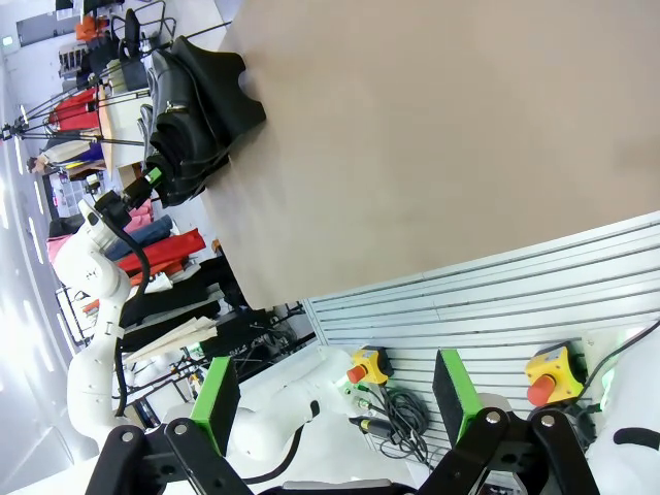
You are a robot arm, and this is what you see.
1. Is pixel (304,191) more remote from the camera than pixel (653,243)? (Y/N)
Y
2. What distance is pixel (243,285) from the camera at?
1.090m
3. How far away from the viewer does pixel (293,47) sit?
0.549m
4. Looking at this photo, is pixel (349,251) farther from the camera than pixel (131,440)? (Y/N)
Y
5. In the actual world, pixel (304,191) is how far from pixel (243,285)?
0.507m
